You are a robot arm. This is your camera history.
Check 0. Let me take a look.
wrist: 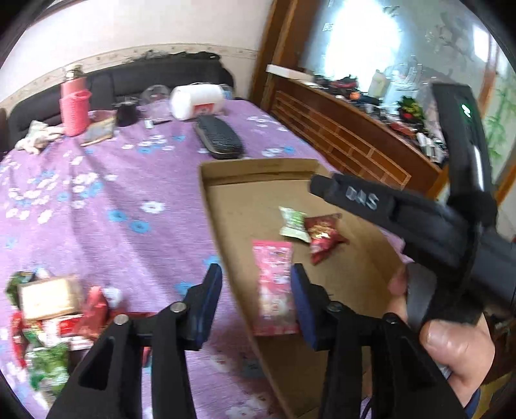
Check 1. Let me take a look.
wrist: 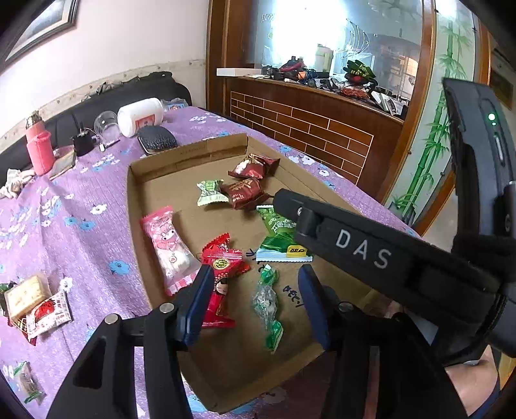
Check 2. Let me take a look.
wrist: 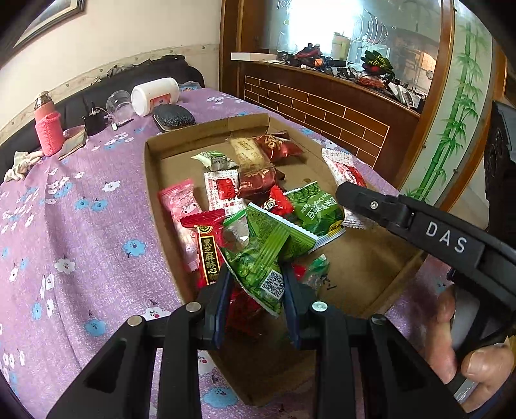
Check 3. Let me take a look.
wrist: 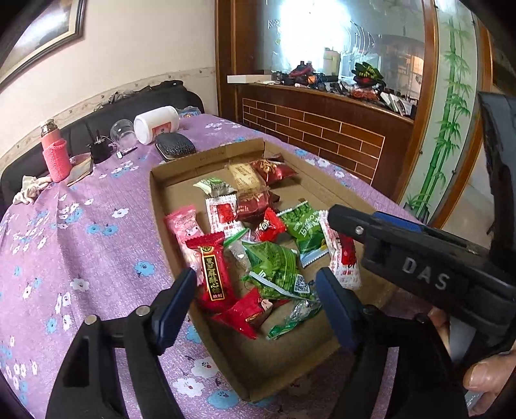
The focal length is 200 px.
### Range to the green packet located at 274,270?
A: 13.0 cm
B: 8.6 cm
A

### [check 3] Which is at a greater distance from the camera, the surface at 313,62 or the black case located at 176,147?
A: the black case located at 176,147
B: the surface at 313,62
B

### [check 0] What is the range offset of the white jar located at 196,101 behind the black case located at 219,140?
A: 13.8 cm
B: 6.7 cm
B

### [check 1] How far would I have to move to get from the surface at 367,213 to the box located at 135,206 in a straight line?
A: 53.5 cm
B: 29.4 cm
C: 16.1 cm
B

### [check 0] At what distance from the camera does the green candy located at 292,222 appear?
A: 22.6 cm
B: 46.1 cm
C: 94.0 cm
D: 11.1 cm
A

